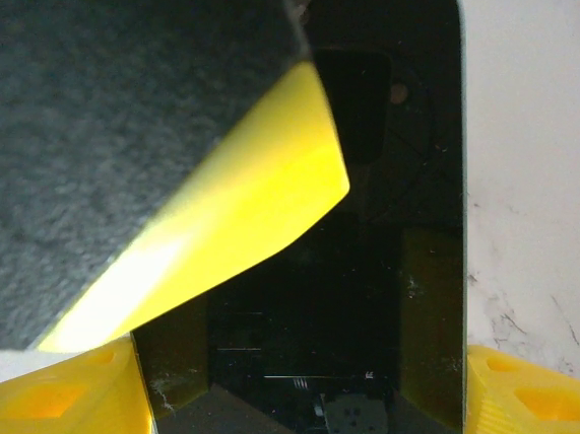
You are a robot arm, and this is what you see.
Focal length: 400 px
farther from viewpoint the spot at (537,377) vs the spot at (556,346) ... the spot at (556,346)
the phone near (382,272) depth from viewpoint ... 84 millimeters
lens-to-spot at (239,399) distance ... 92 millimeters
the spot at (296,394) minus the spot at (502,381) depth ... 20 millimeters
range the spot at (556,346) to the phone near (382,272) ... 129 millimeters
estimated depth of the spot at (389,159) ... 77 millimeters
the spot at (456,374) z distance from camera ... 83 millimeters
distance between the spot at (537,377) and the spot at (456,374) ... 16 millimeters
